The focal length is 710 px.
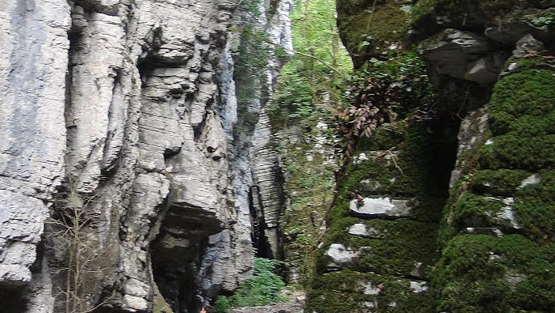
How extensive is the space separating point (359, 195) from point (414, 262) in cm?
82

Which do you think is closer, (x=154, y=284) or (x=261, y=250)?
(x=154, y=284)

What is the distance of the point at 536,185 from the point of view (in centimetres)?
514

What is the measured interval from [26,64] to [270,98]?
15.3 metres

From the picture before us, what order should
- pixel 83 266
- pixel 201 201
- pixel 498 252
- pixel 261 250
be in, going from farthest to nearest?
pixel 261 250 > pixel 201 201 > pixel 83 266 > pixel 498 252

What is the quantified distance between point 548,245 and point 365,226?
219 cm

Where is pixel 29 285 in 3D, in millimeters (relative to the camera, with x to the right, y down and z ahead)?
(-3658, 1925, 10057)

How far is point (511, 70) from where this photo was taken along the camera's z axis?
223 inches

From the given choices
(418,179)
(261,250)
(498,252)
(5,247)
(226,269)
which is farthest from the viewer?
(261,250)

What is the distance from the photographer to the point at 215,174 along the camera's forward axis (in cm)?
1552

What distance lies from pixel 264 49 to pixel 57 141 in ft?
40.3

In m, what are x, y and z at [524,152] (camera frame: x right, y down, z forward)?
(1.64, -0.03, 5.27)

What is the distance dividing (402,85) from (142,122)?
7541 millimetres

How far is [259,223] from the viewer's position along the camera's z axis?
26930 millimetres

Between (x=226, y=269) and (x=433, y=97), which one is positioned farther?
(x=226, y=269)

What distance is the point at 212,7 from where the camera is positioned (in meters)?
15.6

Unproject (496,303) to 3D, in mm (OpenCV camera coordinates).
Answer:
(1358, 937, 4909)

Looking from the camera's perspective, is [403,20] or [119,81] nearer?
[403,20]

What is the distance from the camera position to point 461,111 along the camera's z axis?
6.60 m

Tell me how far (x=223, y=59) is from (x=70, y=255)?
833 cm

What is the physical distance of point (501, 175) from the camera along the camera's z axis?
529 centimetres

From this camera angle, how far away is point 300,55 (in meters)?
16.8

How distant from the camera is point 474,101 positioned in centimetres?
646
